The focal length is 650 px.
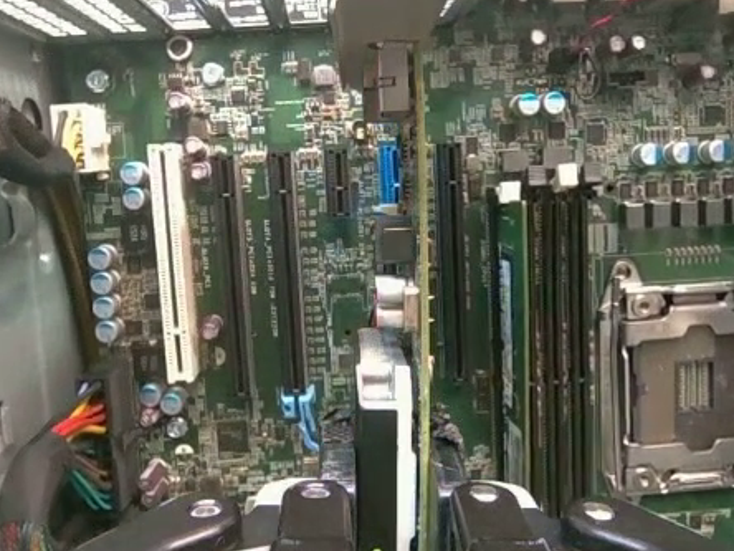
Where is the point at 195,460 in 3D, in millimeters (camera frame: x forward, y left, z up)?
(255, 67, -72)

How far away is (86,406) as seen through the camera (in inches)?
8.70

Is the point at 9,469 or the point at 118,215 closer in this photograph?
the point at 9,469

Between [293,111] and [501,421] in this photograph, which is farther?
[501,421]

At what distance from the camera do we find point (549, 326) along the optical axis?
0.823ft

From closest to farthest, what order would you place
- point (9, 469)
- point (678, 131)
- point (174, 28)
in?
point (9, 469) < point (174, 28) < point (678, 131)

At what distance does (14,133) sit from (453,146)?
0.14m

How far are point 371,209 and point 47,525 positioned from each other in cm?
14.6

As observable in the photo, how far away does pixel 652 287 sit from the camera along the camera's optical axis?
0.25 meters

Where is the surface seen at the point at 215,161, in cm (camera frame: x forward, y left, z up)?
(22.9, 5.4, 4.1)

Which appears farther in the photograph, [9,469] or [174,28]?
[174,28]

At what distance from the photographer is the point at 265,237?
0.24m

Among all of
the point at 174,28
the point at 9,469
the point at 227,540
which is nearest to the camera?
the point at 227,540

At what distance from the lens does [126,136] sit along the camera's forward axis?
235 millimetres

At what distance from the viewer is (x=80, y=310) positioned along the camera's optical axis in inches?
9.47

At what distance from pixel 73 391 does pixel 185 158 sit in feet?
0.31

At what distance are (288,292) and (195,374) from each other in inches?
1.77

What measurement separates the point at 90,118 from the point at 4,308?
0.225 ft

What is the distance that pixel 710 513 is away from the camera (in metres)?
0.27

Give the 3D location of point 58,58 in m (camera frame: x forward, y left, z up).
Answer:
(0.227, 0.111, 0.078)

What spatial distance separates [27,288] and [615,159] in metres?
0.21

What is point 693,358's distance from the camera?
25.8 cm

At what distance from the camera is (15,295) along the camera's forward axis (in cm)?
20.3
